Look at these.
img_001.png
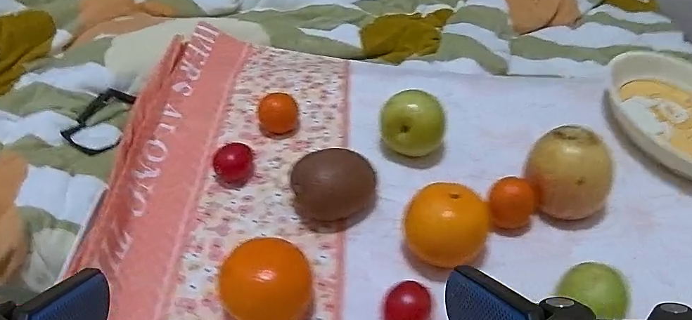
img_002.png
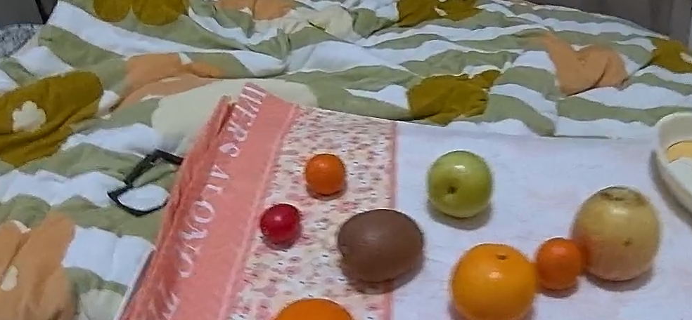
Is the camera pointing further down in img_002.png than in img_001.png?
no
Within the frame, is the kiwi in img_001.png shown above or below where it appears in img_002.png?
above
